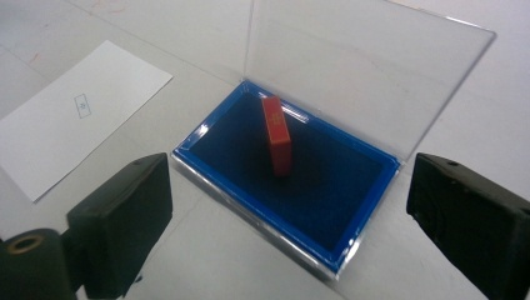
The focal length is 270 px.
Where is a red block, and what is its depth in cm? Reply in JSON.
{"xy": [275, 118], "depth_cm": 14.8}
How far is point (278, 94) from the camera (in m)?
0.232
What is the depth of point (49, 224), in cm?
19.3
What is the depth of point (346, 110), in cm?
21.6
